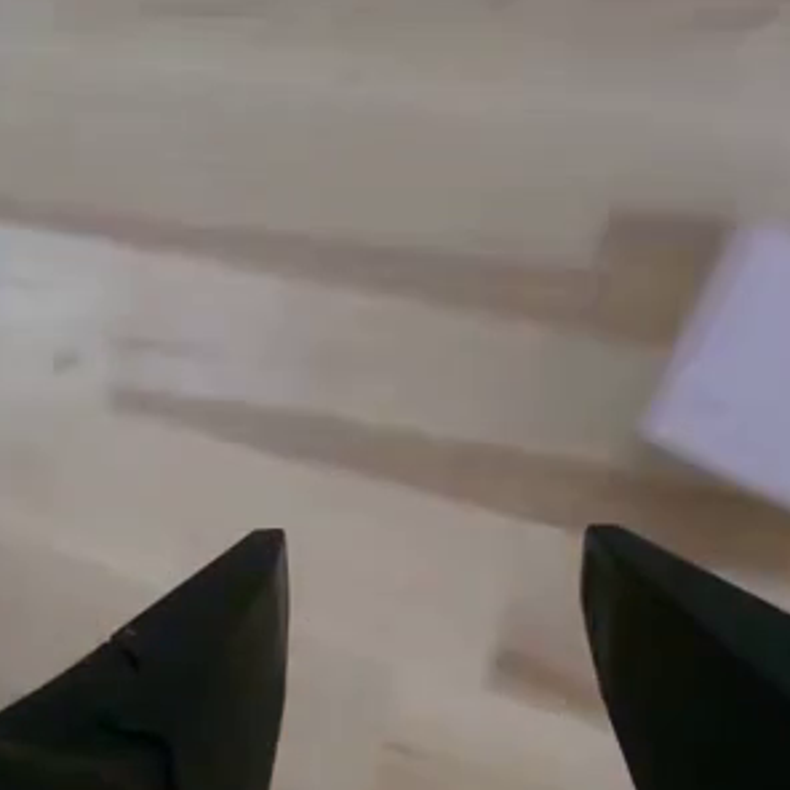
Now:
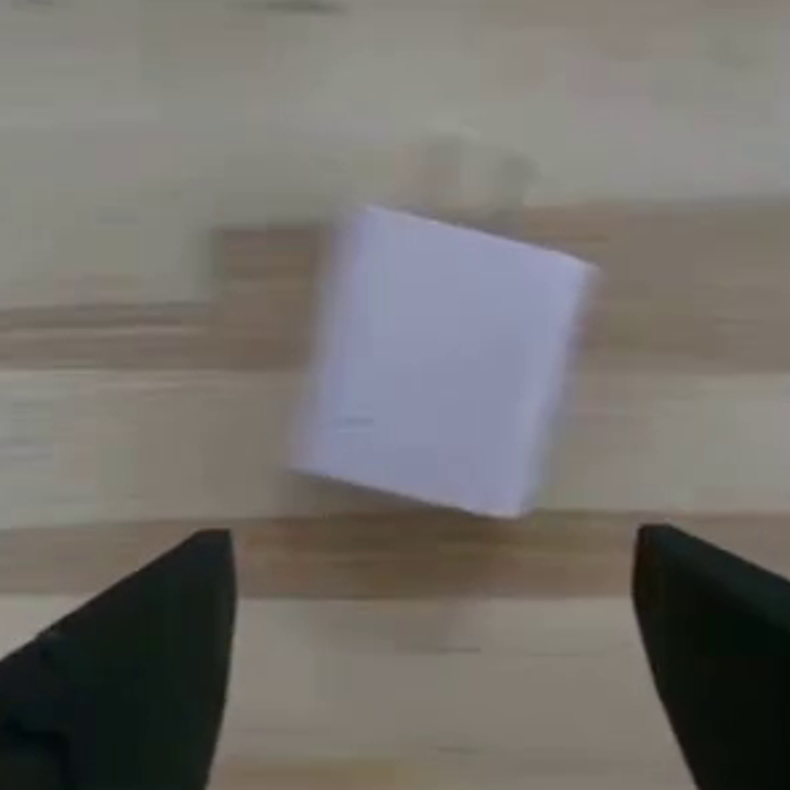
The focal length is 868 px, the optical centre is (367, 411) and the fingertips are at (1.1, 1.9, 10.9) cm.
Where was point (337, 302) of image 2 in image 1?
[723, 302]
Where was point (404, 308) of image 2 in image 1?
[784, 318]
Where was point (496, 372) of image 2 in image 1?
out of view
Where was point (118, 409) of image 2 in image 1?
[501, 351]
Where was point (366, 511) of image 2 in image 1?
[686, 482]
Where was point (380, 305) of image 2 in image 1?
[762, 311]
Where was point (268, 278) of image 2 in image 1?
[659, 264]
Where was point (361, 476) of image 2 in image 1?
[702, 453]
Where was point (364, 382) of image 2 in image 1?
[724, 376]
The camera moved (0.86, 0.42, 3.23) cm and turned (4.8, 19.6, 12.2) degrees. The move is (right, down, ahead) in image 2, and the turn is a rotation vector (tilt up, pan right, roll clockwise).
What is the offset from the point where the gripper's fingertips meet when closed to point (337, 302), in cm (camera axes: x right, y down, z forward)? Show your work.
In image 1: (723, 302)
Lens distortion: small
Without the rotation = (723, 302) rotated by (-4.8, -19.6, -12.2) degrees = (388, 344)
Disparity in x = 388 - 337 = 51 px
Pixels from centre = 388 - 367 = 21 px
Depth = (focal length · move right - pixels from centre · move ahead) / disparity = (868 · 0.86 - 21 · 3.23) / 51 = (746.48 - 67.83) / 51 = 678.65 / 51 = 13.3 cm
Right of the camera = (x - centre x) · depth / focal length = (337 - 367) · 13.3 / 868 = -0.5 cm
Down from the camera = (y - centre y) · depth / focal length = (302 - 411) · 13.3 / 868 = -1.7 cm
Offset = (right, down, depth) - fingertips = (-0.5, -1.7, 13.3) - (1.1, 1.9, 10.9) = (-1.6, -3.6, 2.4) cm
Would closing now pinch that exact spot? no
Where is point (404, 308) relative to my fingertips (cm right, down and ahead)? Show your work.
In image 1: (784, 318)
Lens distortion: small
Without the rotation = (784, 318) rotated by (-4.8, -19.6, -12.2) degrees = (441, 349)
Disparity in y = 349 - 308 = 41 px
Pixels from centre = 349 - 411 = -62 px
Depth = (focal length · move down - pixels from centre · move ahead) / disparity = (868 · 0.42 - (-62) · 3.23) / 41 = (364.56 - (-200.26)) / 41 = 564.82 / 41 = 13.8 cm
Right of the camera = (x - centre x) · depth / focal length = (404 - 367) · 13.8 / 868 = 0.6 cm
Down from the camera = (y - centre y) · depth / focal length = (308 - 411) · 13.8 / 868 = -1.6 cm
Offset = (right, down, depth) - fingertips = (0.6, -1.6, 13.8) - (1.1, 1.9, 10.9) = (-0.5, -3.5, 2.9) cm
Would closing now pinch that exact spot? no
